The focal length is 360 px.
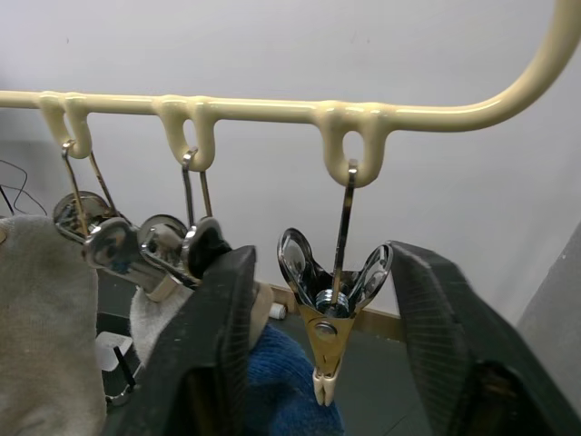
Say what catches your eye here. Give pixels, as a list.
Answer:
- empty metal clip (328,319)

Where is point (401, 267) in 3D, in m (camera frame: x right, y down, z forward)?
(0.029, 0.014, 0.095)

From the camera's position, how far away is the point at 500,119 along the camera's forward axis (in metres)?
0.097

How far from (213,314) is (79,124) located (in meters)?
0.125

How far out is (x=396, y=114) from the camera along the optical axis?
4.14 inches

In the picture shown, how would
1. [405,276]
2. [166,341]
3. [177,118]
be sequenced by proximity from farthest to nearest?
1. [177,118]
2. [405,276]
3. [166,341]

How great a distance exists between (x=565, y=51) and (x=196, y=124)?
0.365ft

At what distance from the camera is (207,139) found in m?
0.132

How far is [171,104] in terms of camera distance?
0.414 ft

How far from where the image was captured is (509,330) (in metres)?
0.066

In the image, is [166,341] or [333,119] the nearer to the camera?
[166,341]

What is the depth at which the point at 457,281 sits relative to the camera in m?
0.076

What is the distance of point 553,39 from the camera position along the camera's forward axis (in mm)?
88

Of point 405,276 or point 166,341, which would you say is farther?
point 405,276

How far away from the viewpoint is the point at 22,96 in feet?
0.487

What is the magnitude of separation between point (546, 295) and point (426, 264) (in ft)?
2.939

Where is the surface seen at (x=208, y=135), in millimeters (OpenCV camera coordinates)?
(-31, -30, 131)
